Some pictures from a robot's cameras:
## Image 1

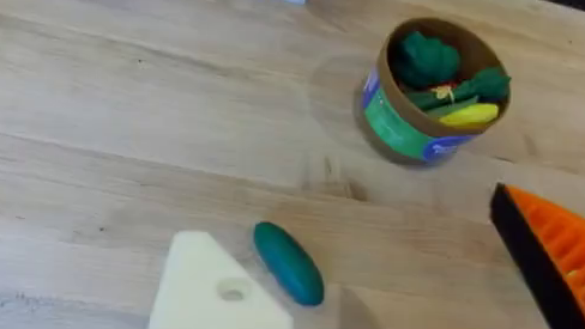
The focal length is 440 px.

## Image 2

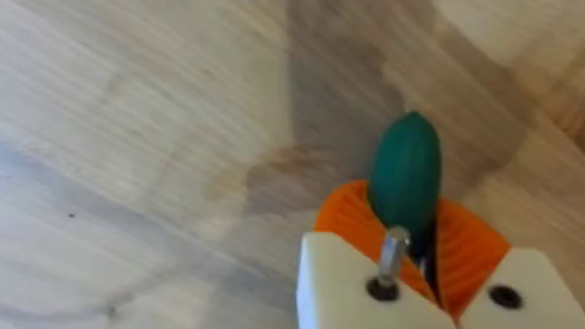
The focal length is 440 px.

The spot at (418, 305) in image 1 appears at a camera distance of 42.2 cm.
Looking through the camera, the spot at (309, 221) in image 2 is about 21.1 cm away.
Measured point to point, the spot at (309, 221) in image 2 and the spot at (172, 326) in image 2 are 9.3 cm apart.
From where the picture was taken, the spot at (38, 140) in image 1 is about 41.2 cm away.
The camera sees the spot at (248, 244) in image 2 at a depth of 21.2 cm.
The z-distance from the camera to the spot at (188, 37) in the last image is 17.0 cm.
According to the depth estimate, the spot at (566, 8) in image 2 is 18.6 cm from the camera.
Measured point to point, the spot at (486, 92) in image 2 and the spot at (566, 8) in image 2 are 4.5 cm apart.
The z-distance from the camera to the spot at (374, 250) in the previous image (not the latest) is 43.8 cm.
